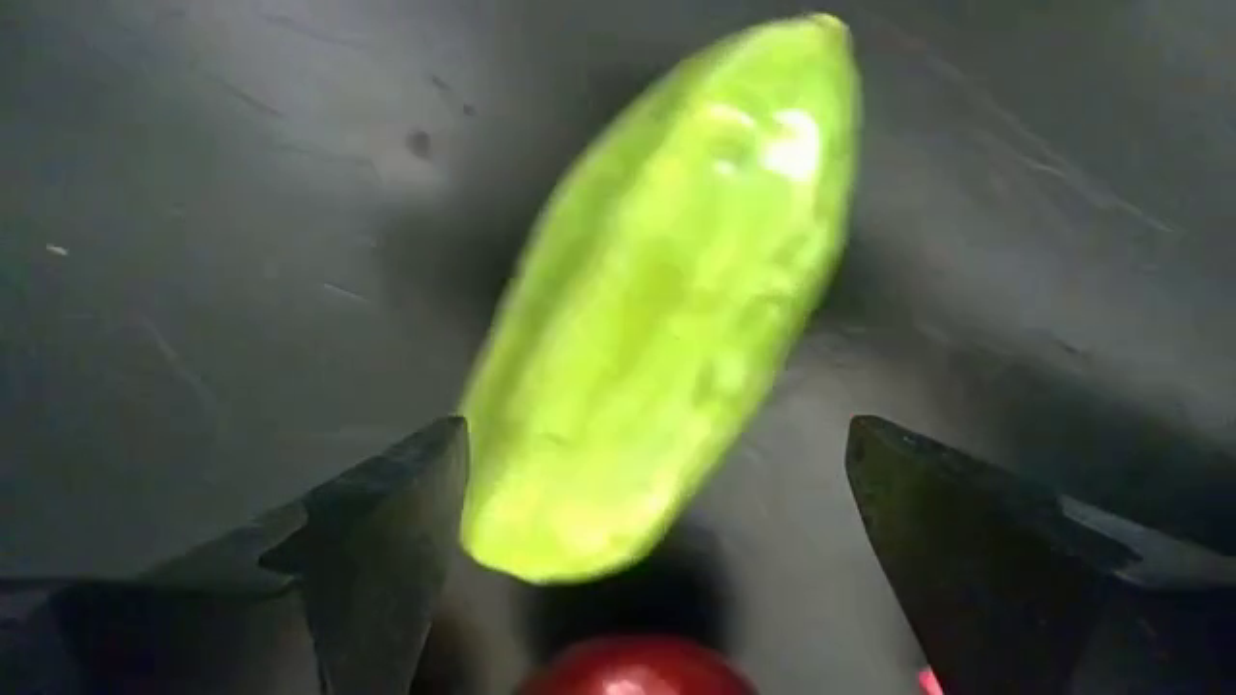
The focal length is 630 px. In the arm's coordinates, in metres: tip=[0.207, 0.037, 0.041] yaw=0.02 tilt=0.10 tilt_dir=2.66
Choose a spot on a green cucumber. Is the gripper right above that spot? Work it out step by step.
Green cucumber: pixel (667, 319)
Spot straight below the gripper: (675, 453)
Gap right in the picture ≈ -0.003 m
Gap up in the picture ≈ 0.024 m
Picture right, in the arm's axes = (cos(yaw), sin(yaw)) = (cos(0.02), sin(0.02)) = (1.000, 0.020)
Picture up, in the arm's axes = (-sin(yaw), cos(yaw)) = (-0.020, 1.000)
Move = gap right · picture right + gap up · picture up = -0.003 · (1.000, 0.020) + 0.024 · (-0.020, 1.000) = (-0.003, 0.024) m
Target = tip + move = (0.207, 0.037) + (-0.003, 0.024) = (0.204, 0.061) m
Distance to move = √((-0.003)² + 0.024²) = 0.024 m
Lined up (within 0.02 m)? 0.024 ≥ 0.02, so no
